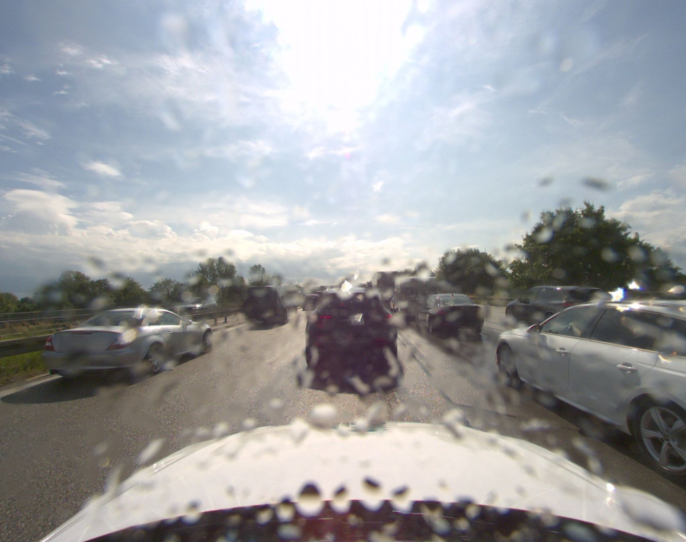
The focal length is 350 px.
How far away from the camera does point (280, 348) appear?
32.1 feet

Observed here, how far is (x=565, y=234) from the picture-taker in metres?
29.0

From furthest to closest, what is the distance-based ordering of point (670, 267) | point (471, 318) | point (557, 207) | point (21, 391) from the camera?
point (557, 207) > point (670, 267) > point (471, 318) > point (21, 391)

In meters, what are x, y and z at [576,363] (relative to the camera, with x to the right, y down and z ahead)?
(2.61, 1.03, 3.72)

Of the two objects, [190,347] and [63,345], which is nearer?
[63,345]

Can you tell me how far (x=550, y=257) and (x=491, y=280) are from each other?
18109 mm

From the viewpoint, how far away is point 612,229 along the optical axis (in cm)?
2755

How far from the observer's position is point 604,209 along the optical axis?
28824 mm

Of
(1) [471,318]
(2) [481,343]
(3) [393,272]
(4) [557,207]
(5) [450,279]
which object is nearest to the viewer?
(2) [481,343]

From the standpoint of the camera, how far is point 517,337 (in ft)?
16.8

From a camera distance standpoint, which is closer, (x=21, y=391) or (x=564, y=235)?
(x=21, y=391)

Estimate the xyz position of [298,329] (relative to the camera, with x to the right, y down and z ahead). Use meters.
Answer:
(-1.84, 2.45, 14.31)

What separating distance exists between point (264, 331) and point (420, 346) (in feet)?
23.1

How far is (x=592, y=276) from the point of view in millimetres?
29875

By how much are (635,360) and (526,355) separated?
1.82 metres

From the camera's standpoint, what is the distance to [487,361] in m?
7.34

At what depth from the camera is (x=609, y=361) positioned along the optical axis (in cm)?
327

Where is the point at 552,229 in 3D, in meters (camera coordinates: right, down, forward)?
(18.37, -3.52, 29.94)

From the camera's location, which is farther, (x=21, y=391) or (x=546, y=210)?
(x=546, y=210)

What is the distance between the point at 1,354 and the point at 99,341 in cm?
230

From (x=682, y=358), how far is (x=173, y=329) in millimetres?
8050

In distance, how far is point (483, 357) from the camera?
7.51 m

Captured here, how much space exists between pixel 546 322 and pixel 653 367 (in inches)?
69.4
